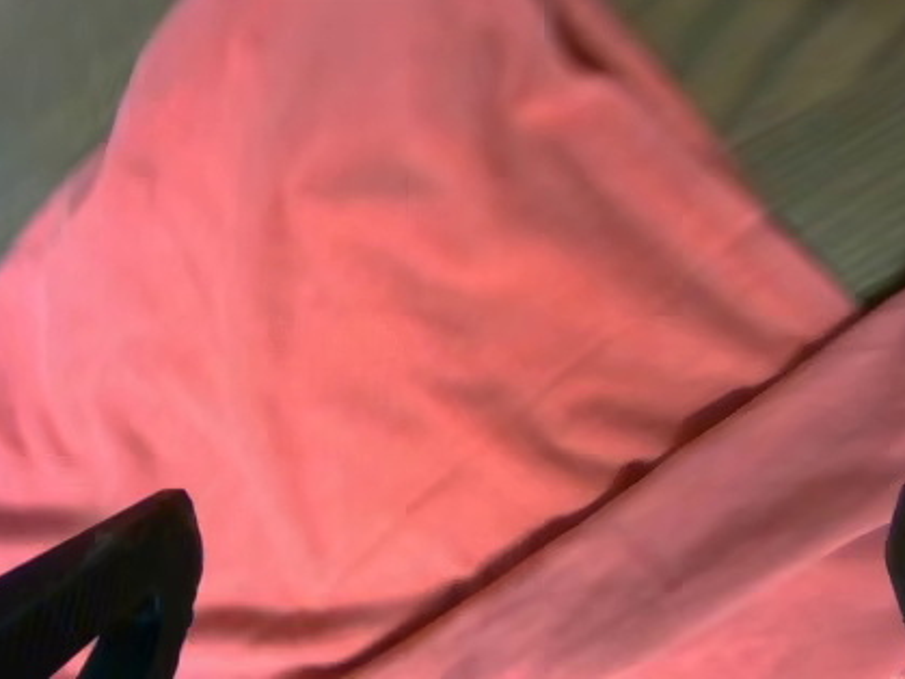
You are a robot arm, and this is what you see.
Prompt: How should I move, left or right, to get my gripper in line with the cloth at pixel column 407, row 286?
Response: left

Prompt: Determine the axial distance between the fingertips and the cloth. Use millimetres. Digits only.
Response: 149

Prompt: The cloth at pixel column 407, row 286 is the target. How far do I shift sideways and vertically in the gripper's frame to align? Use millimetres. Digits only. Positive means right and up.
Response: -46, -29

